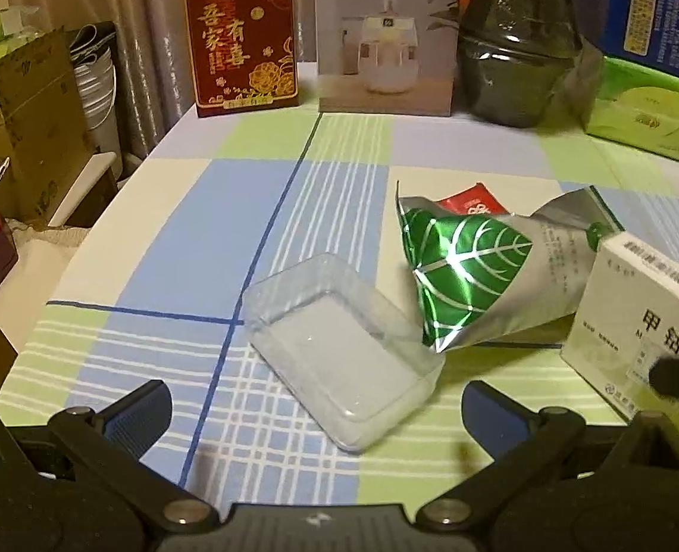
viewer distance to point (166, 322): 0.226 m.
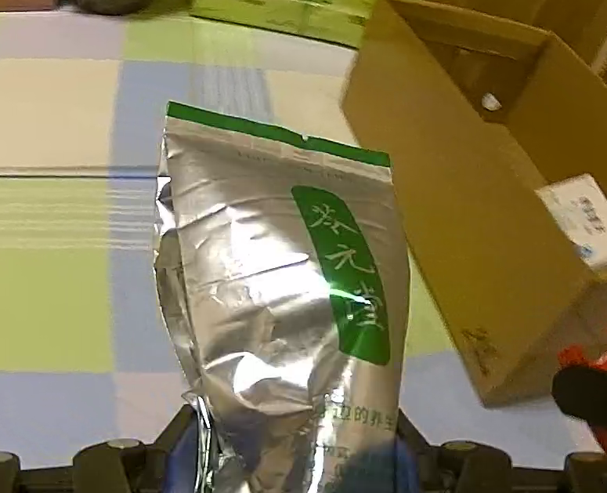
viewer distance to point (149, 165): 0.442 m.
